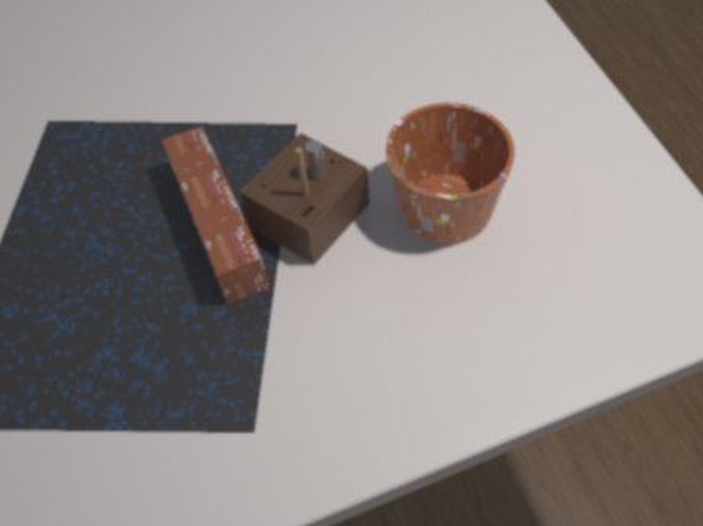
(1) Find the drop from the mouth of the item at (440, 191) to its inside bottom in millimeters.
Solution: About 84 mm
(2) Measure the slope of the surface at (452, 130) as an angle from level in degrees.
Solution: About 81 degrees
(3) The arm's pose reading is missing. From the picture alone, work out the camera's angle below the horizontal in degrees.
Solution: About 56 degrees
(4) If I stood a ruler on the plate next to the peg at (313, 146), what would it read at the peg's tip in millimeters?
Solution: About 40 mm
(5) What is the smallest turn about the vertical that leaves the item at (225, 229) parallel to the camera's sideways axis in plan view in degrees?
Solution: About 67 degrees
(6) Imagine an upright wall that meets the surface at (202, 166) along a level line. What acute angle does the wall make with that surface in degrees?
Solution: About 90 degrees
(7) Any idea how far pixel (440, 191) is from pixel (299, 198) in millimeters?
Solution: About 150 mm
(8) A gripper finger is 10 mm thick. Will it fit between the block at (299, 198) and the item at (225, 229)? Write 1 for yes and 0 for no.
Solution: 0
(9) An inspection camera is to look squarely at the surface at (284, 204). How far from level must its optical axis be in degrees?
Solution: About 89 degrees
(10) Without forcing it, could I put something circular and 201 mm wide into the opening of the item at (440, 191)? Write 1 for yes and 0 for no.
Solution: 0
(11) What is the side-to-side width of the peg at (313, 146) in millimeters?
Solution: About 14 mm
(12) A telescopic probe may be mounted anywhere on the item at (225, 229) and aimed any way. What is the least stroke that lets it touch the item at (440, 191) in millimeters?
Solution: About 135 mm
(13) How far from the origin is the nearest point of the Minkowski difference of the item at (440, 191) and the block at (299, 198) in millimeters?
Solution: About 22 mm
